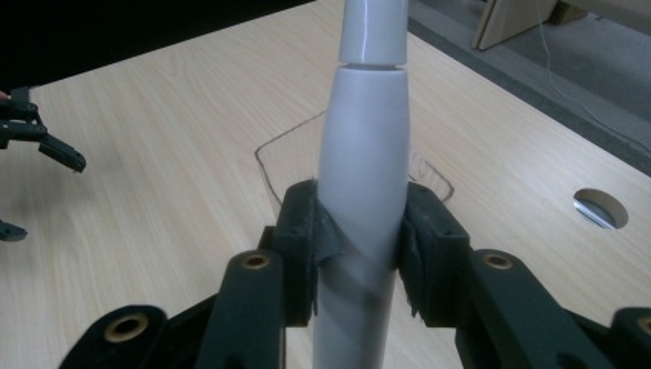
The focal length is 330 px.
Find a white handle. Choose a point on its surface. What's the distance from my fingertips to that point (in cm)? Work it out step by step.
Where the fingertips would meet: pixel (351, 210), depth ≈ 11.2 cm
White handle: pixel (361, 192), depth ≈ 8.3 cm
Forward = object depth - fingertip depth = 8.3 - 11.2 = -2.9 cm
Right of the fingertips ≈ 0.0 cm
Down from the fingertips ≈ -0.6 cm
Straight-line distance = √(forward² + right² + down²) = √((-2.9)² + 0.0² + (-0.6)²) = 3.0 cm
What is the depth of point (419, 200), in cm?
9.3
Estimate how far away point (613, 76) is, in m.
1.56
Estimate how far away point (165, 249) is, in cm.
30.5
